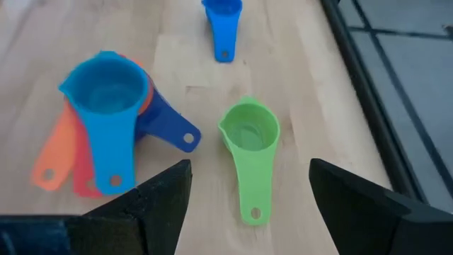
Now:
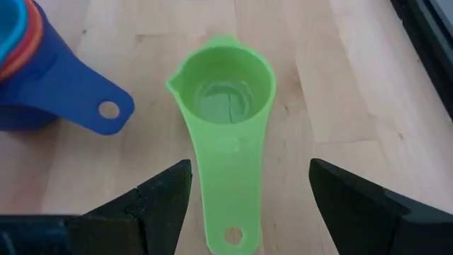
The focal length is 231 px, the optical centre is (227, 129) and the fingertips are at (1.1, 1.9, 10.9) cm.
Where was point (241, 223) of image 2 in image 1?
[260, 206]
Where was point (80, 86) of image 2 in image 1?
[174, 124]
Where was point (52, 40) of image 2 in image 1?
[157, 95]
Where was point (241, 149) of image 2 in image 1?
[261, 166]
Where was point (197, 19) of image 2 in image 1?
[227, 78]
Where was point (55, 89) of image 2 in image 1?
[161, 124]
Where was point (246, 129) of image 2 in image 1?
[264, 155]
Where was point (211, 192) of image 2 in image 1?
[244, 188]
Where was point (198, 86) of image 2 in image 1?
[231, 125]
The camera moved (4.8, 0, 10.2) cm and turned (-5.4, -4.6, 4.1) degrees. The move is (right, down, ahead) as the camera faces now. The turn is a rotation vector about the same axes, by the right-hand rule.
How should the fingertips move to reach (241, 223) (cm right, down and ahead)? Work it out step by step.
Same point in image 1: (260, 206)
Lens distortion: small
With the camera's turn undone = (260, 206) rotated by (5.4, 4.6, -4.1) degrees = (283, 180)
Parallax in y = 180 - 223 = -43 px
Pixels from centre = 180 - 129 = 51 px
Depth = (focal length * move down - pixels from centre * move ahead) / parallax = (231 * 0 - 51 * 10.2) / (-43) = (0 - 520.2) / (-43) = -520.2 / (-43) = 12.1 cm
Right of the camera = (x - centre x) * depth / focal length = (241 - 227) * 12.1 / 231 = 0.7 cm
Down from the camera = (y - centre y) * depth / focal length = (223 - 129) * 12.1 / 231 = 4.9 cm
From the fingertips = (right, down, depth) - fingertips = (0.7, 4.9, 12.1) - (1.1, 1.9, 10.9) = (-0.4, 3.0, 1.2) cm
Between the fingers? no
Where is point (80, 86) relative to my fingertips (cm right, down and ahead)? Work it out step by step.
Same point in image 1: (174, 124)
Lens distortion: small
With the camera's turn undone = (174, 124) rotated by (5.4, 4.6, -4.1) degrees = (192, 105)
Parallax in x = 192 - 80 = 112 px
Pixels from centre = 192 - 227 = -35 px
Depth = (focal length * move right - pixels from centre * move ahead) / parallax = (231 * 4.8 - (-35) * 10.2) / 112 = (1108.8 - (-357)) / 112 = 1465.8 / 112 = 13.1 cm
Right of the camera = (x - centre x) * depth / focal length = (80 - 227) * 13.1 / 231 = -8.3 cm
Down from the camera = (y - centre y) * depth / focal length = (86 - 129) * 13.1 / 231 = -2.4 cm
From the fingertips = (right, down, depth) - fingertips = (-8.3, -2.4, 13.1) - (1.1, 1.9, 10.9) = (-9.4, -4.3, 2.2) cm
Between the fingers? no
